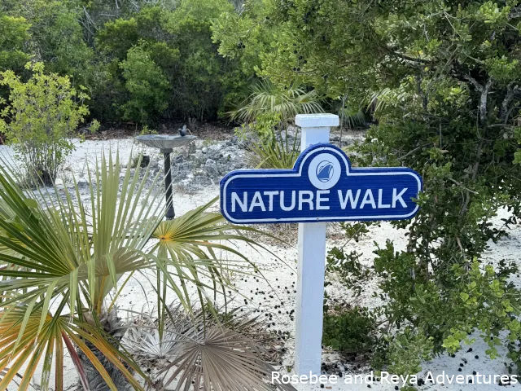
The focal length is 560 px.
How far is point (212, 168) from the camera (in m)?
7.789
